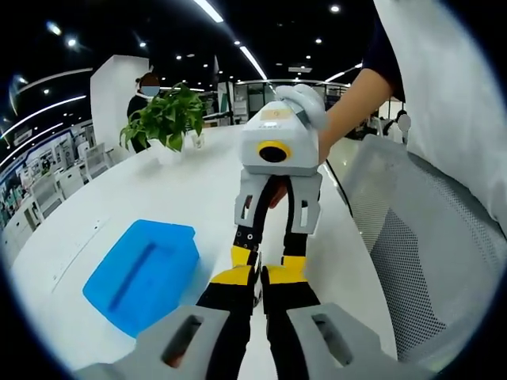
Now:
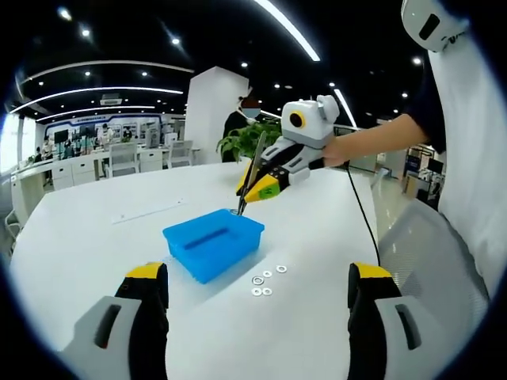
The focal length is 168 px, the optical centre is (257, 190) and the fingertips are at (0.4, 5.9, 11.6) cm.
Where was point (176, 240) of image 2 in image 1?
[101, 298]
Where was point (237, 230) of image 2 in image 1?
[165, 243]
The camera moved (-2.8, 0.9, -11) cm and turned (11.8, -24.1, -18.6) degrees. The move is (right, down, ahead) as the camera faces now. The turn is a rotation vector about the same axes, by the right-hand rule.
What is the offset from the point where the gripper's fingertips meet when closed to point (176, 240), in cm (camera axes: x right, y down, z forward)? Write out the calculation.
In image 1: (101, 298)
Lens distortion: too large to triangulate
Estimated depth ≈ 28.8 cm
Right of the camera ≈ -15.7 cm
Down from the camera ≈ 9.7 cm
Offset = (right, down, depth) - fingertips = (-15.7, 9.7, 28.8) - (0.4, 5.9, 11.6) = (-16.1, 3.8, 17.2) cm
Would the fingertips close on that exact spot? no
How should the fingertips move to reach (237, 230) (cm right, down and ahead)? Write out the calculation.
In image 1: (165, 243)
Lens distortion: large, but it mostly cancels out here
With the camera's turn undone = (165, 243) rotated by (-11.8, 24.1, 18.6) degrees = (224, 253)
Disparity in y = 253 - 230 = 23 px
Pixels from centre = 253 - 190 = 63 px
Depth = (focal length * move down - pixels from centre * move ahead) / disparity = (168 * 0.9 - 63 * (-11)) / 23 = (151.2 - (-693)) / 23 = 844.2 / 23 = 36.7 cm
Right of the camera ≈ -4.4 cm
Down from the camera ≈ 9.1 cm
Offset = (right, down, depth) - fingertips = (-4.4, 9.1, 36.7) - (0.4, 5.9, 11.6) = (-4.8, 3.2, 25.1) cm
Would the fingertips close on that exact spot? no
